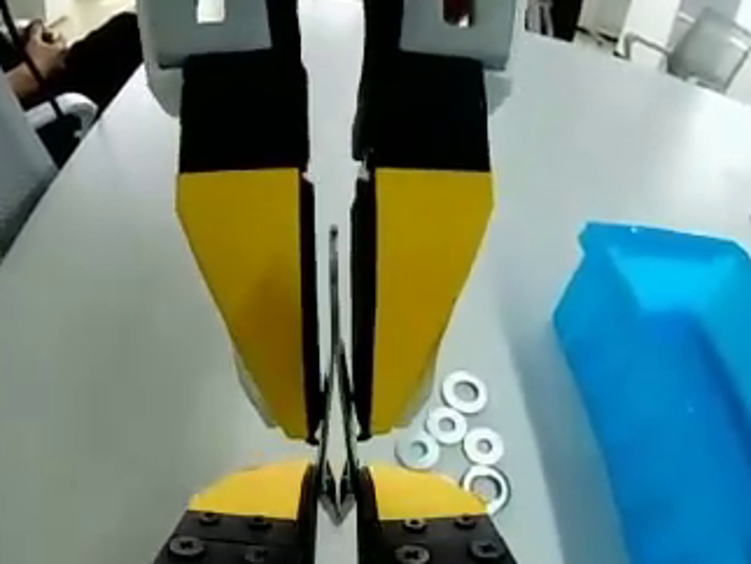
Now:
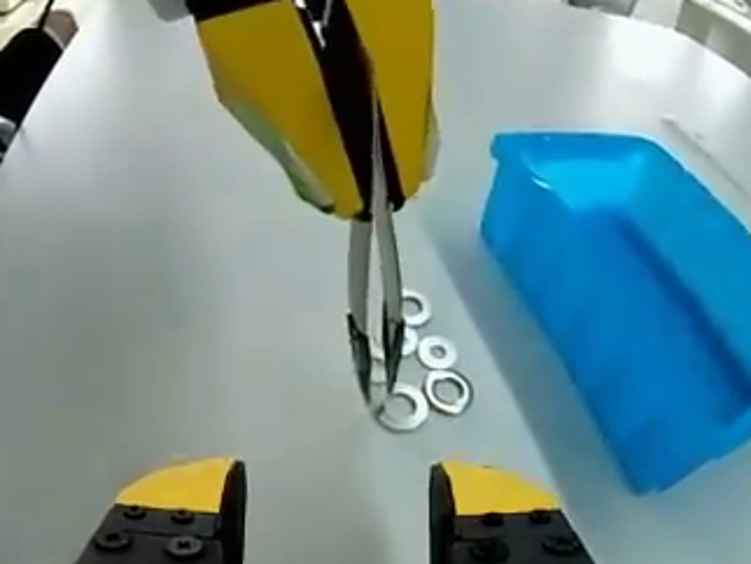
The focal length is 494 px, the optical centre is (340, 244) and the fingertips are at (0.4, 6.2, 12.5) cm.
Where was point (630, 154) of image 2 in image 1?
[715, 258]
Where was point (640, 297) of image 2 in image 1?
[699, 414]
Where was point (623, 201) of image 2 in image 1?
[701, 307]
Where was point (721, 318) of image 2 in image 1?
out of view
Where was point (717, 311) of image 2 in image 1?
out of view
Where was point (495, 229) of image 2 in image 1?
[568, 321]
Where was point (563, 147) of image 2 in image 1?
[649, 243]
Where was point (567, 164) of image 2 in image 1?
[651, 261]
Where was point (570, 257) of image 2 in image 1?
[637, 362]
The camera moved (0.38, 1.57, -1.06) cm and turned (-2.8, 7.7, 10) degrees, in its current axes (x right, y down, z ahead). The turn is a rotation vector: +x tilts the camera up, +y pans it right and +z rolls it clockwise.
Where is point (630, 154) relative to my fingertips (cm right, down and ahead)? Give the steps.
Match in image 1: (715, 258)
Lens distortion: too large to triangulate
Depth by eye ≈ 24.6 cm
Right of the camera ≈ 16.7 cm
Down from the camera ≈ -5.1 cm
Offset = (right, down, depth) - fingertips = (16.7, -5.1, 24.6) - (0.4, 6.2, 12.5) = (16.3, -11.3, 12.1) cm
Would closing now pinch that exact spot? no
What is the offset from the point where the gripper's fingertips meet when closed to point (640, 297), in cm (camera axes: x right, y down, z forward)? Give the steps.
Match in image 1: (699, 414)
Lens distortion: too large to triangulate
Depth by eye ≈ 21.7 cm
Right of the camera ≈ 15.2 cm
Down from the camera ≈ 2.7 cm
Offset = (right, down, depth) - fingertips = (15.2, 2.7, 21.7) - (0.4, 6.2, 12.5) = (14.8, -3.5, 9.2) cm
Would closing now pinch that exact spot? no
